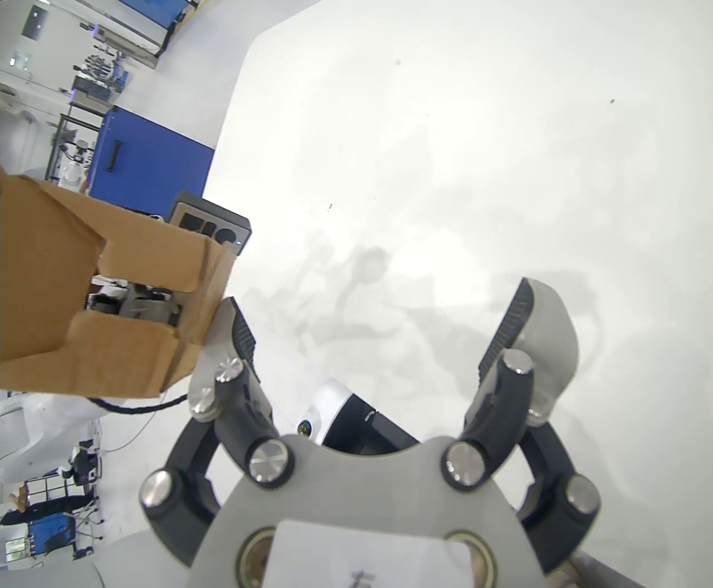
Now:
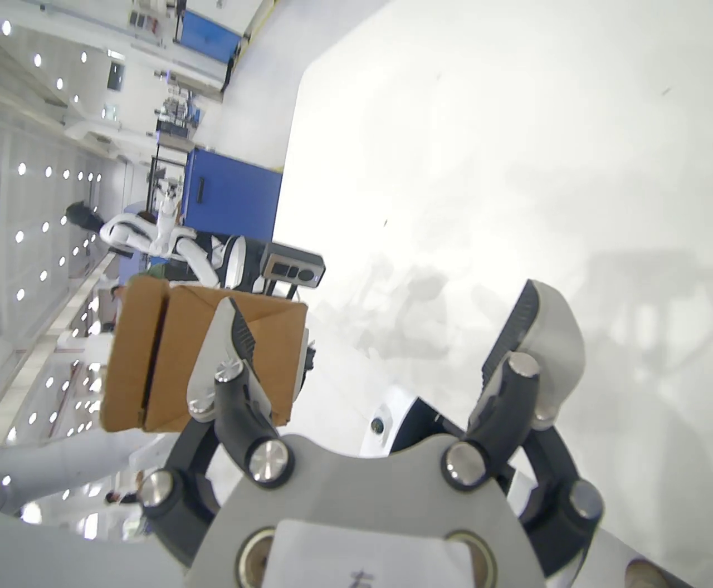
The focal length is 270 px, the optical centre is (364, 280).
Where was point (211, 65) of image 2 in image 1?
[149, 26]
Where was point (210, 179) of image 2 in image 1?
[128, 143]
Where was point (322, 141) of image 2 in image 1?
[265, 110]
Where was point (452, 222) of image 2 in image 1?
[401, 203]
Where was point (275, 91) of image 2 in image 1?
[218, 65]
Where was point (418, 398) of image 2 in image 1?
[352, 395]
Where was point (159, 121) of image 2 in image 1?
[77, 78]
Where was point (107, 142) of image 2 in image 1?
[11, 95]
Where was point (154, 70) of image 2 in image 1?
[80, 21]
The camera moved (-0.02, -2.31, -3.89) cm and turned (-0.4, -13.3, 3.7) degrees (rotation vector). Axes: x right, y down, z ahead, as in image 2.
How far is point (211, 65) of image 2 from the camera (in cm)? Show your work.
In image 1: (149, 26)
Lens distortion: too large to triangulate
Depth by eye ≈ 483.8 cm
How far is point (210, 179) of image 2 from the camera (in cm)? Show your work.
In image 1: (128, 143)
Lens distortion: too large to triangulate
Depth by eye ≈ 133.2 cm
